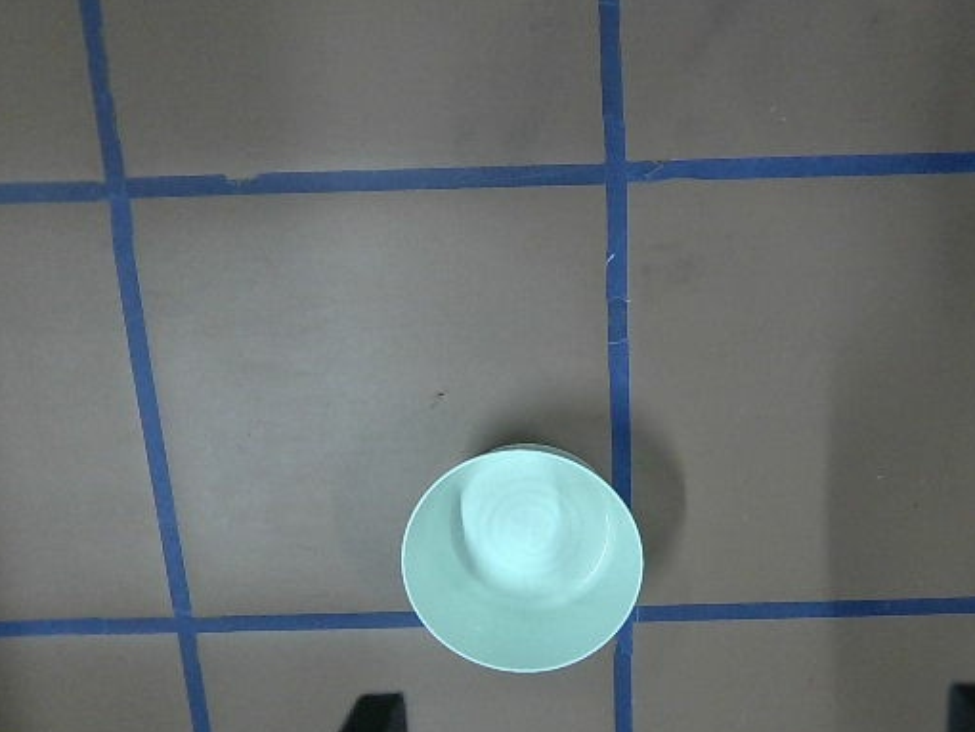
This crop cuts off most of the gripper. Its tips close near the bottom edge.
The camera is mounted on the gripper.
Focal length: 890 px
the mint-green bowl seen at (522, 560) from gripper fingertips:
32.9 centimetres
